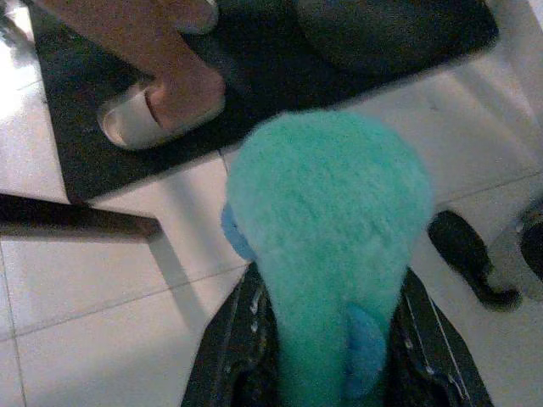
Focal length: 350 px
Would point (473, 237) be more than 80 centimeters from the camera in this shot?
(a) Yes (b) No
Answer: b
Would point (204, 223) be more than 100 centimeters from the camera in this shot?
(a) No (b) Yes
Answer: a
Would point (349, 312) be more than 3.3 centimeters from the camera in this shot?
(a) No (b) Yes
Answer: b
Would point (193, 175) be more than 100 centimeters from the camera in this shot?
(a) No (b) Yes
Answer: a
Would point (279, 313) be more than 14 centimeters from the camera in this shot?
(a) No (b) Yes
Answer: a
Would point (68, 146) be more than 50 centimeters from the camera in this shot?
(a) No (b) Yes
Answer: b
